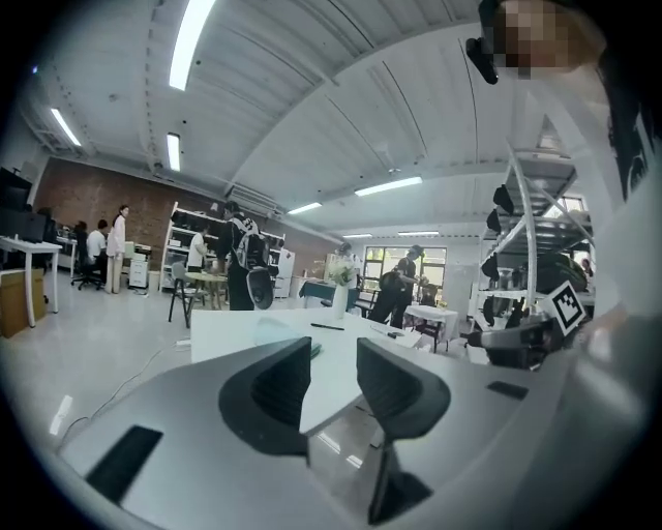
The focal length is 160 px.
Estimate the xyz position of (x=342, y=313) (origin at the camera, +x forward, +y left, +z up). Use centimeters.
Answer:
(81.2, -4.5, -26.1)

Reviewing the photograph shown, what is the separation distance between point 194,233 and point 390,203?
4751 millimetres

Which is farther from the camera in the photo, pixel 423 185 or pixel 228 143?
pixel 423 185

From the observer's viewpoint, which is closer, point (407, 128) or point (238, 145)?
point (407, 128)

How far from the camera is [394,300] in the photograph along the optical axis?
1.29 m

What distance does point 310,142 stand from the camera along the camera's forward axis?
6.703 ft

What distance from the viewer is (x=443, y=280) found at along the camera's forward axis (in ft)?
15.88

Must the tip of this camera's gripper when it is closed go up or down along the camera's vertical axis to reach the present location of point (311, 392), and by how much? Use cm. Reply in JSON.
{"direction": "down", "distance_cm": 19.2}

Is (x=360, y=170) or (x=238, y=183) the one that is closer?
(x=360, y=170)

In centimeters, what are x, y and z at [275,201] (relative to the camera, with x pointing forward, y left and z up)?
(432.8, 175.6, 188.5)

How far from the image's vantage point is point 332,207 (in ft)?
14.44

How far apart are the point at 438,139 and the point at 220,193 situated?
16.525 ft

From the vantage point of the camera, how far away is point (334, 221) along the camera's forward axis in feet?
17.80

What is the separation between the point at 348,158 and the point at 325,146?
44.6 cm

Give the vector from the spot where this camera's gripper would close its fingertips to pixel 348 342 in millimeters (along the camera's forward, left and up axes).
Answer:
(416, -41, -226)

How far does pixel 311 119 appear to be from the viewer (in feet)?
5.26

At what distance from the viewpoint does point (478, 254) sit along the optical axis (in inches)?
161.94

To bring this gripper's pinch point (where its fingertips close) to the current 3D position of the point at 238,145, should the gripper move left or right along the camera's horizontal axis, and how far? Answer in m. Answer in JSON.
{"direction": "left", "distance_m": 1.663}

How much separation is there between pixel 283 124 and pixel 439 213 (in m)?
4.03

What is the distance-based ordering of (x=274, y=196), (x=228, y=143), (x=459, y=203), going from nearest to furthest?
(x=228, y=143)
(x=459, y=203)
(x=274, y=196)

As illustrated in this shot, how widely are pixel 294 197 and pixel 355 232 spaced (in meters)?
2.44

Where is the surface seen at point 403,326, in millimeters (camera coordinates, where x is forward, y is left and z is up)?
(2409, -1170, -1052)

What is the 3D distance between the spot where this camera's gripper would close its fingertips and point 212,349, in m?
0.40

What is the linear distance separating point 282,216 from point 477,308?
569.1 centimetres

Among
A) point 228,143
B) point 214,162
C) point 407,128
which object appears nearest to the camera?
point 407,128

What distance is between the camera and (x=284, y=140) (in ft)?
6.57

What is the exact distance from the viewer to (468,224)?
3372 millimetres
